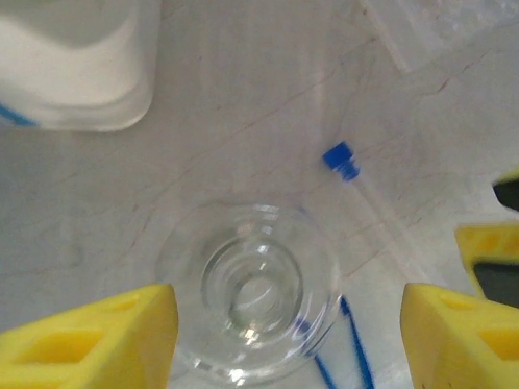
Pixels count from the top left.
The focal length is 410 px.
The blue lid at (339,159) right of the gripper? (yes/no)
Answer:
Yes.
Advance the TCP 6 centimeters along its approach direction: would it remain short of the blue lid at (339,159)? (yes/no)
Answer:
Yes.
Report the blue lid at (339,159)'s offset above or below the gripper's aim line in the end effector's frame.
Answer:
3.1 centimeters down.
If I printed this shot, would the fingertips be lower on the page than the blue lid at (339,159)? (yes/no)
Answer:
Yes.
